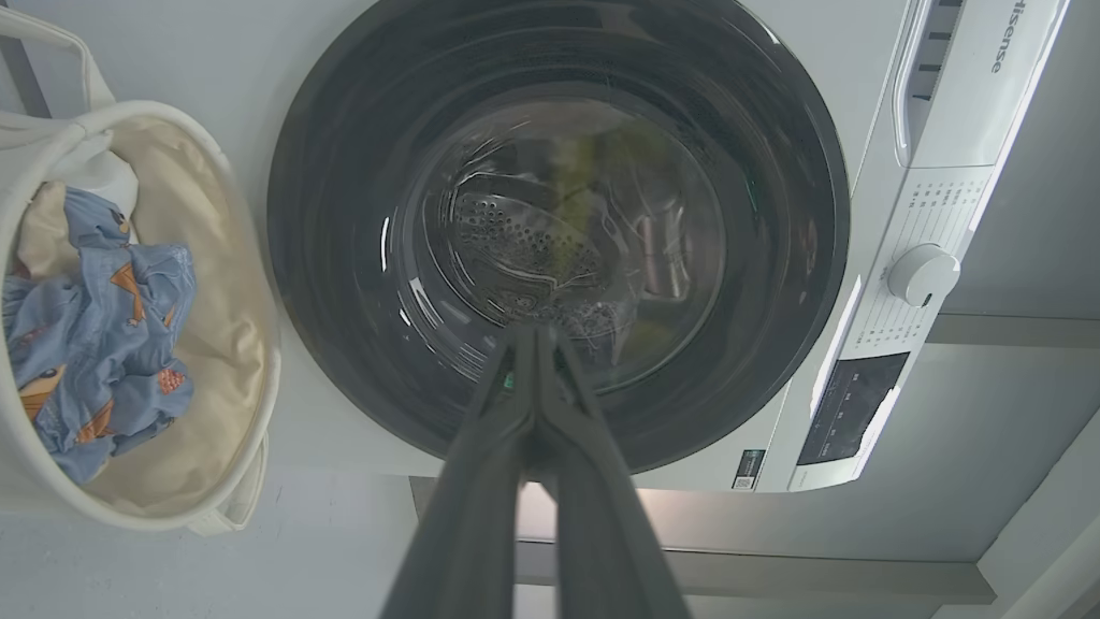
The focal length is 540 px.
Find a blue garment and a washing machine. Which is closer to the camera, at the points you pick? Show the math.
Blue garment: pixel (92, 326), depth: about 33.3 cm
Washing machine: pixel (627, 124), depth: about 43.6 cm
Comparison: 33.3 < 43.6
Answer: blue garment
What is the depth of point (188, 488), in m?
0.427
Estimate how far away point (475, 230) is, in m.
0.524
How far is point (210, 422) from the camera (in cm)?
47.9
